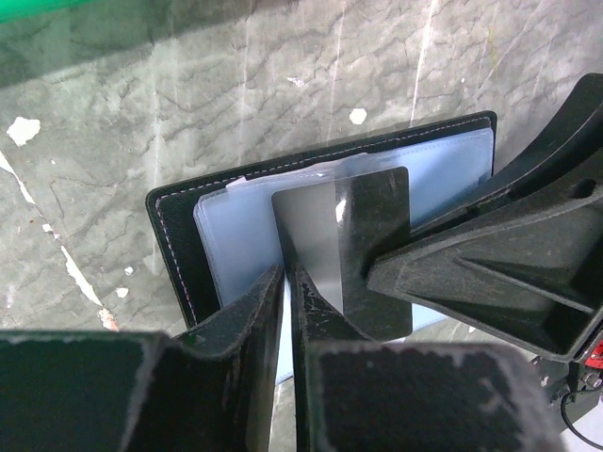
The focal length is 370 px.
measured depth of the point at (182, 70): 4.6 inches
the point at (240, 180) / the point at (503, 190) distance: 4.1 inches
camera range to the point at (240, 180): 5.3 inches
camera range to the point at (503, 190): 5.8 inches
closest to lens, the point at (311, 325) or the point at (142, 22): The point at (311, 325)
